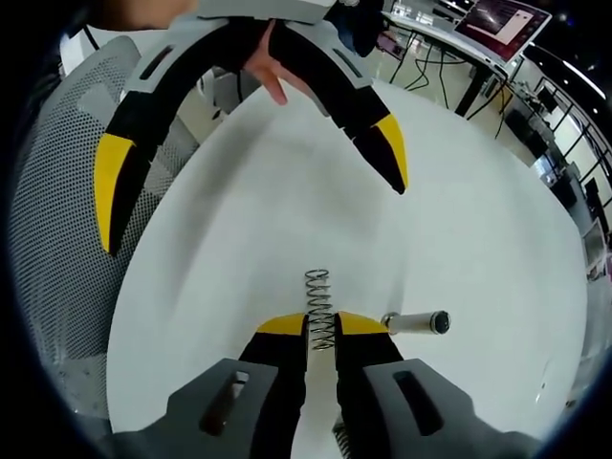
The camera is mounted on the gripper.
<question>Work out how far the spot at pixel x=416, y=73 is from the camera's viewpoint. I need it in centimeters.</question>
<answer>~71.2 cm.</answer>
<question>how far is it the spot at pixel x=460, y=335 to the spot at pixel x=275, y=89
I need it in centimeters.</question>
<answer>~26.5 cm.</answer>
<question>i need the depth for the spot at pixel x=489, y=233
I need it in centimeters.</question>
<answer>~16.6 cm.</answer>
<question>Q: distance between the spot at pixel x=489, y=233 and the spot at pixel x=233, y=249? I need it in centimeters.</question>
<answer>~25.7 cm.</answer>
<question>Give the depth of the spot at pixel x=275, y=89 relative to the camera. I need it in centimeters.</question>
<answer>~14.8 cm.</answer>
